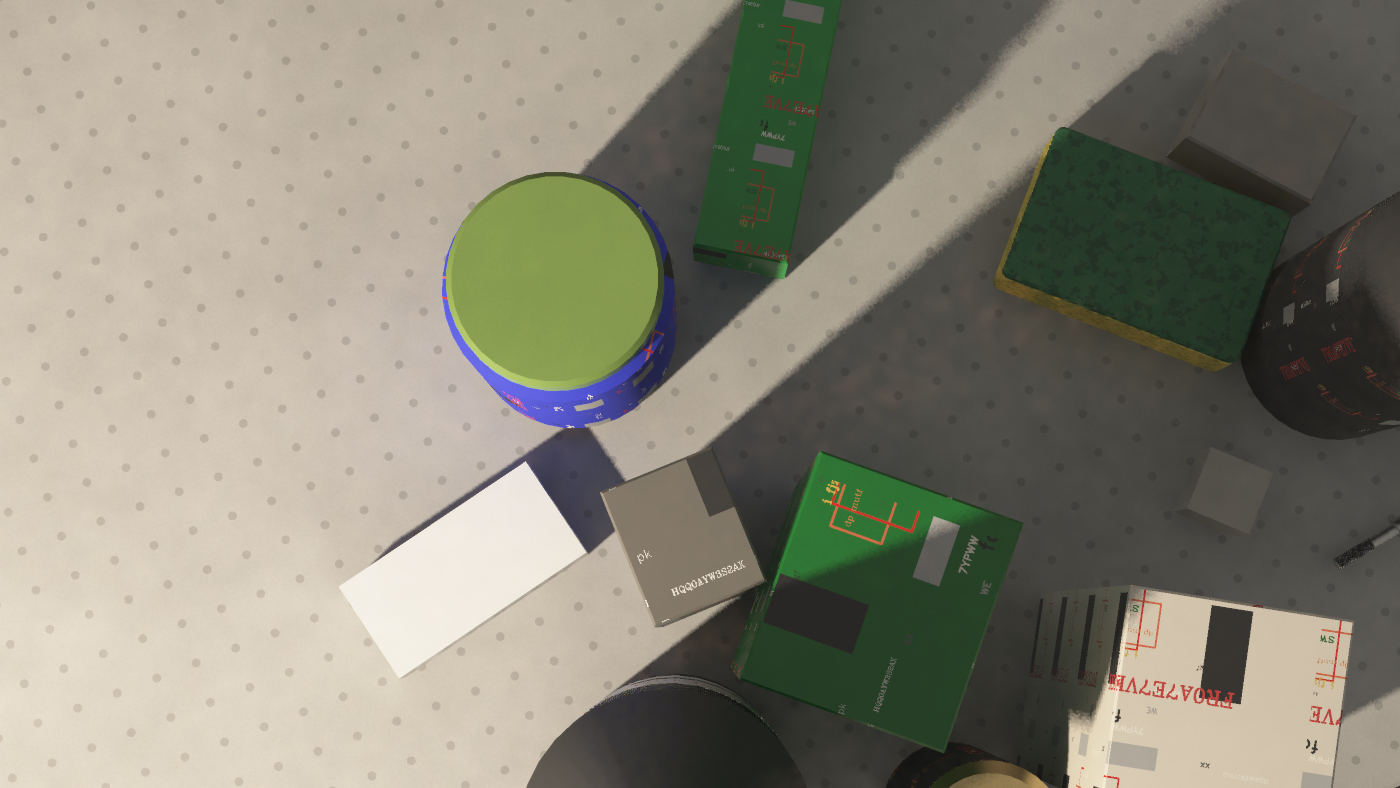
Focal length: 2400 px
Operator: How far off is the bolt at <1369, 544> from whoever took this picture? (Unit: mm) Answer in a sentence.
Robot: The range from the camera to the bolt at <1369, 544> is 937 millimetres.
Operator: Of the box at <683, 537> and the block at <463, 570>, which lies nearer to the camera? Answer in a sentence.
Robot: In this photo, of the box at <683, 537> and the block at <463, 570>, the one closer to the camera is the box.
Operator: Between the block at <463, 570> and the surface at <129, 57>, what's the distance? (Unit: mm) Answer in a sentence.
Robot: The straight-line distance between the block at <463, 570> and the surface at <129, 57> is 248 millimetres.
